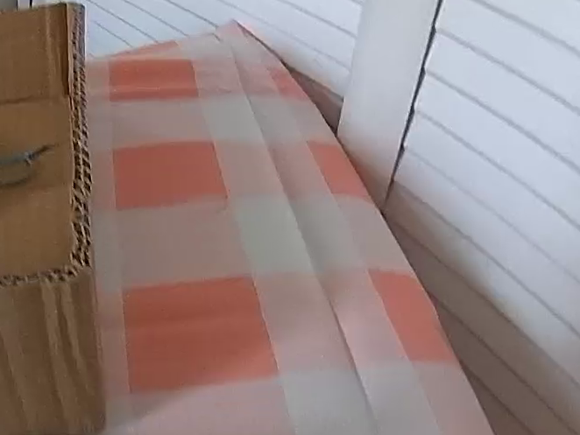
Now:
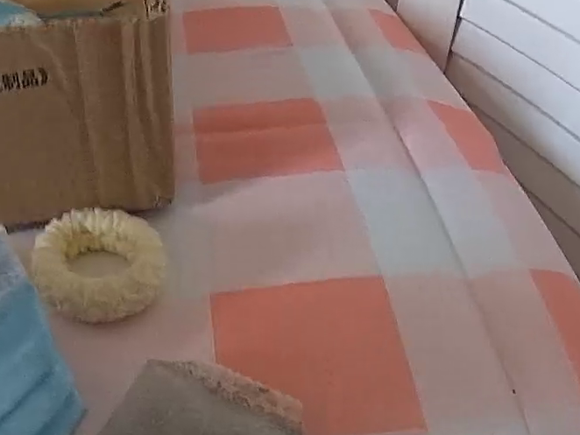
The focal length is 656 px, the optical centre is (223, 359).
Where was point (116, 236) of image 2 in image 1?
out of view
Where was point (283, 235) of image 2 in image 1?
out of view
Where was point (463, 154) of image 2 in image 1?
[403, 340]
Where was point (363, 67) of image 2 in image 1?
[301, 226]
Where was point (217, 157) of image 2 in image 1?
[149, 360]
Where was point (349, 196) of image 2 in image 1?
[283, 409]
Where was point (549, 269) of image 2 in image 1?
out of view
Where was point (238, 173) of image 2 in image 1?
[170, 383]
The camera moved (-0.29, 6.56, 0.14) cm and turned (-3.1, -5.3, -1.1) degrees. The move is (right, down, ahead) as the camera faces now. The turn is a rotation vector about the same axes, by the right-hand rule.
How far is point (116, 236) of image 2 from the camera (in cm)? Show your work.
Match in image 1: out of view, so can't triangulate
Depth by eye ~ 21.1 cm
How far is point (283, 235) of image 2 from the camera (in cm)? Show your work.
Match in image 1: out of view, so can't triangulate
Depth by eye ~ 21.9 cm
